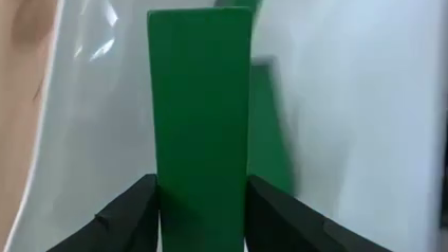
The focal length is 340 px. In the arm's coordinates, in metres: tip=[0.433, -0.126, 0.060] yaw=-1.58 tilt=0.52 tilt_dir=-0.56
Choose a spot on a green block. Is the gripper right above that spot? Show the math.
Green block: at (198, 119)
Where the gripper would land: (205, 192)
Error right in the picture ~ -0.009 m
Error up in the picture ~ 0.020 m
Picture right, in the arm's axes = (cos(yaw), sin(yaw)) = (cos(-1.58), sin(-1.58)) = (-0.009, -1.000)
Picture up, in the arm's axes = (-sin(yaw), cos(yaw)) = (1.000, -0.009)
Move = error right * picture right + error up * picture up = -0.009 * (-0.009, -1.000) + 0.020 * (1.000, -0.009) = (0.020, 0.009) m
Target = tip + move = (0.433, -0.126) + (0.020, 0.009) = (0.453, -0.117) m
Length of the move = sqrt(0.020**2 + 0.009**2) = 0.022 m
Lined up (within 0.02 m)? 0.022 >= 0.02, so no
